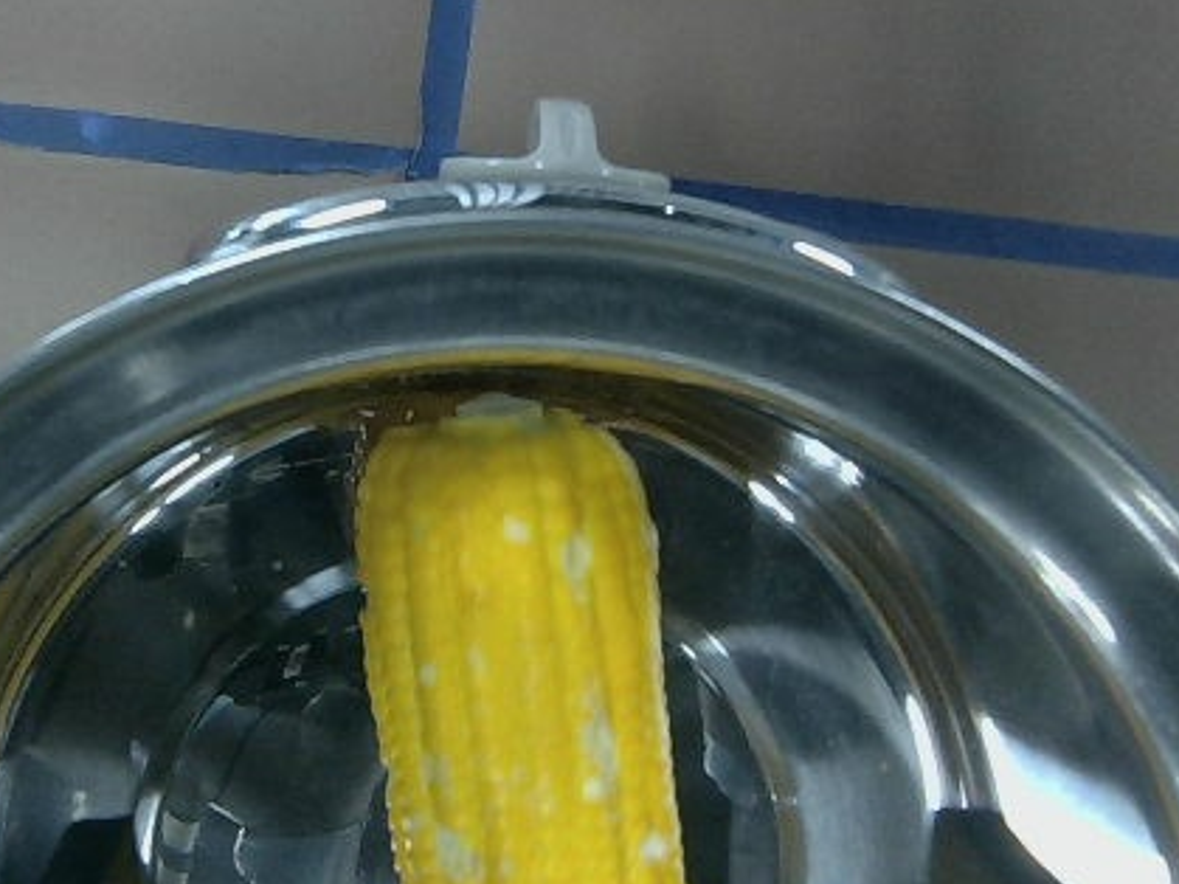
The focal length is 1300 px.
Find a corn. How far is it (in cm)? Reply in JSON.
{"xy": [505, 527], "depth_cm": 19.7}
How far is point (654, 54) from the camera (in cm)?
30.1
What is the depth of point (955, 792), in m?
0.240
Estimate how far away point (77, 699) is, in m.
0.244
